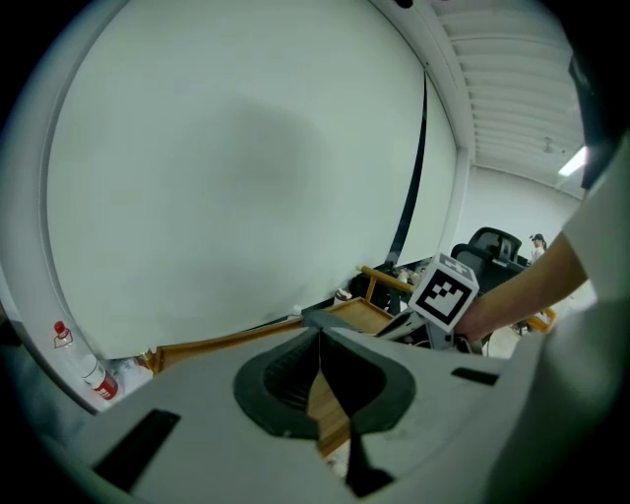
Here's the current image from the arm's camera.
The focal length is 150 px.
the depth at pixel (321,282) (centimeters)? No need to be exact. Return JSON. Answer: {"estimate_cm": 71}
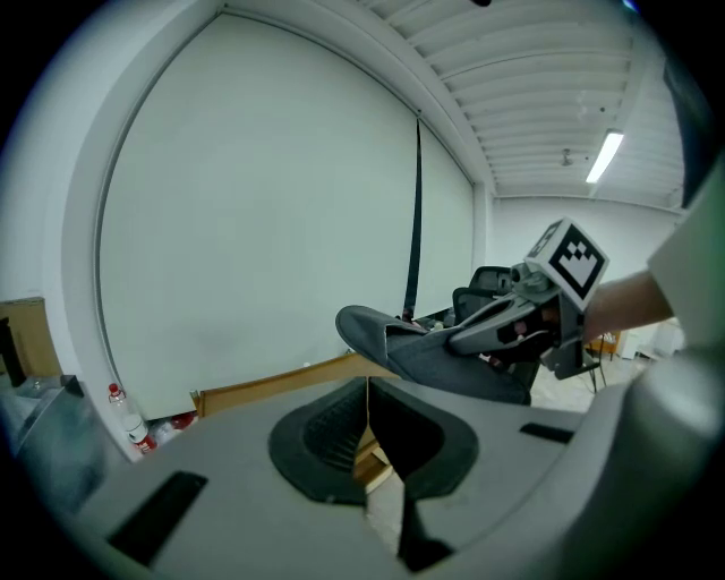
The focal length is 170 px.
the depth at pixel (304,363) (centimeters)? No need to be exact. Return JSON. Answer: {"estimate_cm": 80}
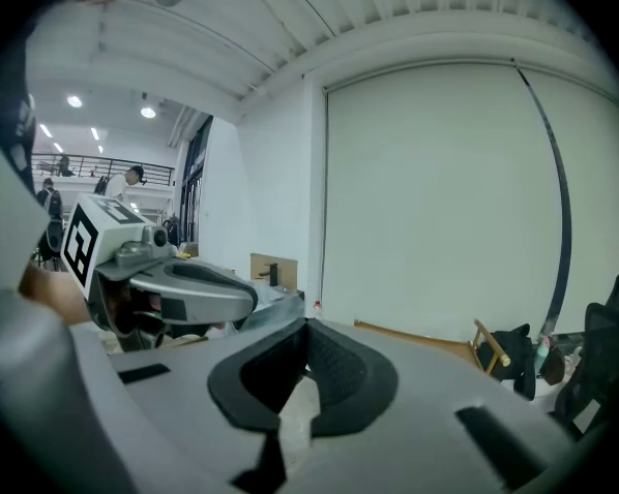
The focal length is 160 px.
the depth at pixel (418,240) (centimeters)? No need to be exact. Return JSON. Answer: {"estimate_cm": 83}
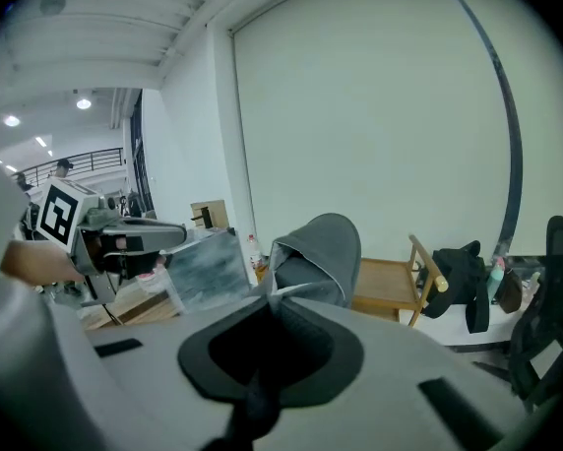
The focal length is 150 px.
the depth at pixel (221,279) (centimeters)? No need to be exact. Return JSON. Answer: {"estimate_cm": 93}
